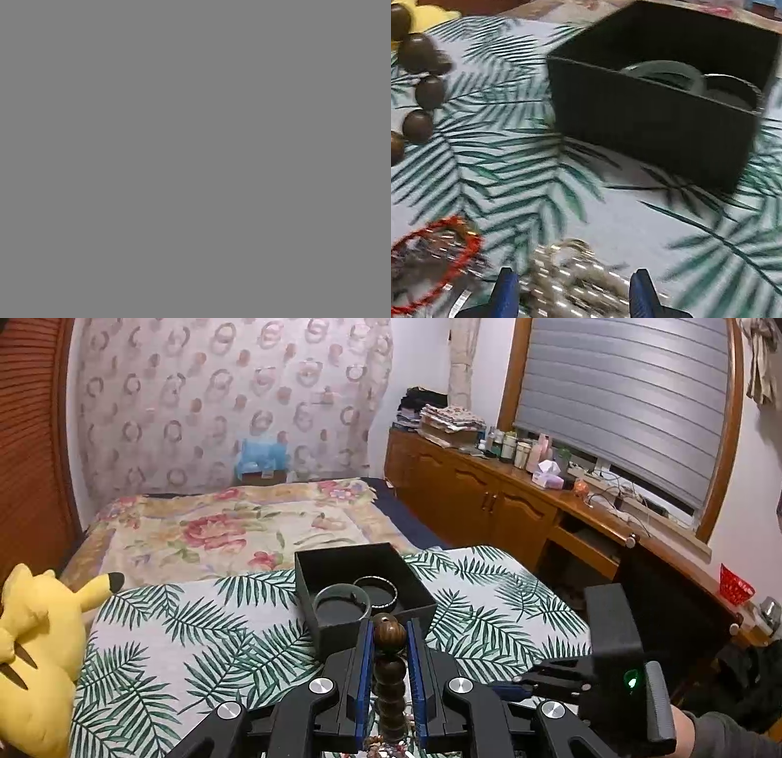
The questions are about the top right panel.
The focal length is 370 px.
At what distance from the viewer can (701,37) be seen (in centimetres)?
27.2

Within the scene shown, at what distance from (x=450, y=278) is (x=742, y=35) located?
0.839ft

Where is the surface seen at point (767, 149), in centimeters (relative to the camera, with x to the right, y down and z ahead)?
(12.2, -0.8, 22.6)

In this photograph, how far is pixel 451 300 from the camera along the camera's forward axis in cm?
15.9

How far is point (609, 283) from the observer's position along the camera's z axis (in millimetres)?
145

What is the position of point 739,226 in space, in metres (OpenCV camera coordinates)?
(0.083, 0.035, 0.183)

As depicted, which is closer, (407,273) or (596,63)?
(407,273)

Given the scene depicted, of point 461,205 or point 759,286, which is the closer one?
point 759,286

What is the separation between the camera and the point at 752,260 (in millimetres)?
166

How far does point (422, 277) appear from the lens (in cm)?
16.8

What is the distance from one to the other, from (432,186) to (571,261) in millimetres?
112

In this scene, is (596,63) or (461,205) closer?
(461,205)

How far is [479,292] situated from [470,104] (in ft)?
0.558

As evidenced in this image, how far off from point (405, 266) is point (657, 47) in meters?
0.249

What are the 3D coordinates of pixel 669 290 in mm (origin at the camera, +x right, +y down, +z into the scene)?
(39, 60, 158)

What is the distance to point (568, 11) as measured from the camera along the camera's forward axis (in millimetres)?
1213

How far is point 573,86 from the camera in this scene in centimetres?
21.3

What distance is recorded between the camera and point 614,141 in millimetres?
224

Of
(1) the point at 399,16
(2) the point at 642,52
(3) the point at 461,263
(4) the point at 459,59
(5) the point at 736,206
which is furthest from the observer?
(4) the point at 459,59

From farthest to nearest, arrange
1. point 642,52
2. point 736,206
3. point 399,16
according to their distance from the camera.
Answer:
point 642,52
point 736,206
point 399,16

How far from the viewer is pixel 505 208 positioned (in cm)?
20.1

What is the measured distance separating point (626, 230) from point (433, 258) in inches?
3.91

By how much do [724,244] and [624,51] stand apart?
0.180m
